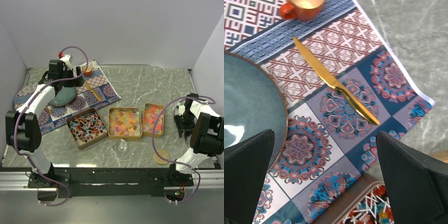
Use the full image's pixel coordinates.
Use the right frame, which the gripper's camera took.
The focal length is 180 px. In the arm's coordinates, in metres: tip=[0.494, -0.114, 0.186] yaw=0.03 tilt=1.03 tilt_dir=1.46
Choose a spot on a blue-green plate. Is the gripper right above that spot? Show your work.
Blue-green plate: pixel (225, 102)
Spot straight below the gripper: (306, 135)
Gap right in the picture ~ -0.127 m
Gap up in the picture ~ 0.049 m
Picture right, in the arm's axes = (cos(yaw), sin(yaw)) = (cos(0.03), sin(0.03)) = (1.000, 0.030)
Picture up, in the arm's axes = (-sin(yaw), cos(yaw)) = (-0.030, 1.000)
Move = gap right * picture right + gap up * picture up = -0.127 * (1.000, 0.030) + 0.049 * (-0.030, 1.000) = (-0.128, 0.045) m
Goal = tip + move = (0.494, -0.114) + (-0.128, 0.045) = (0.366, -0.069) m
Distance to move = sqrt((-0.128)**2 + 0.045**2) = 0.136 m
Lined up (within 0.02 m)? 0.136 >= 0.02, so no
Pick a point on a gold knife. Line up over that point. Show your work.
Gold knife: pixel (335, 86)
Spot straight below the gripper: (306, 135)
Gap right in the picture ~ 0.048 m
Gap up in the picture ~ 0.088 m
Picture right, in the arm's axes = (cos(yaw), sin(yaw)) = (cos(0.03), sin(0.03)) = (1.000, 0.030)
Picture up, in the arm's axes = (-sin(yaw), cos(yaw)) = (-0.030, 1.000)
Move = gap right * picture right + gap up * picture up = 0.048 * (1.000, 0.030) + 0.088 * (-0.030, 1.000) = (0.045, 0.089) m
Goal = tip + move = (0.494, -0.114) + (0.045, 0.089) = (0.539, -0.025) m
Distance to move = sqrt(0.045**2 + 0.089**2) = 0.100 m
Lined up before the move (within 0.02 m)? 0.100 >= 0.02, so no
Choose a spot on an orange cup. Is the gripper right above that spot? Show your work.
Orange cup: pixel (302, 7)
Spot straight below the gripper: (306, 135)
Gap right in the picture ~ -0.017 m
Gap up in the picture ~ 0.190 m
Picture right, in the arm's axes = (cos(yaw), sin(yaw)) = (cos(0.03), sin(0.03)) = (1.000, 0.030)
Picture up, in the arm's axes = (-sin(yaw), cos(yaw)) = (-0.030, 1.000)
Move = gap right * picture right + gap up * picture up = -0.017 * (1.000, 0.030) + 0.190 * (-0.030, 1.000) = (-0.023, 0.189) m
Goal = tip + move = (0.494, -0.114) + (-0.023, 0.189) = (0.471, 0.075) m
Distance to move = sqrt((-0.023)**2 + 0.189**2) = 0.190 m
Lined up (within 0.02 m)? 0.190 >= 0.02, so no
